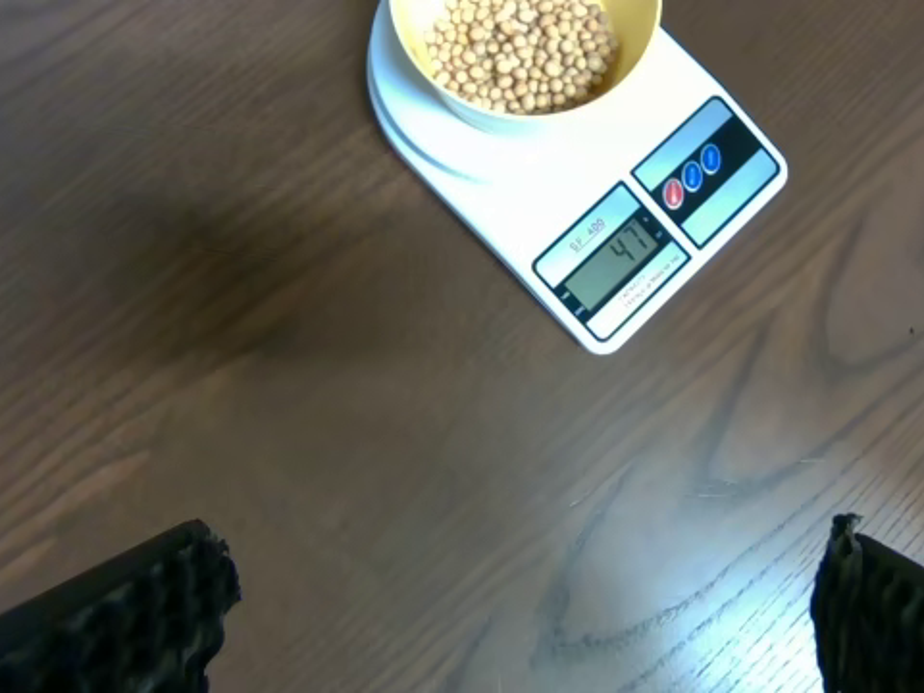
end effector tip to the blue button @ x=709, y=156 distance (cm): 29.4
required lateral move for the scale @ x=607, y=203: right
lateral correction for the display @ x=628, y=249: right
the bowl @ x=509, y=124 left/right from fingers (cm; count right as positive): -0.8
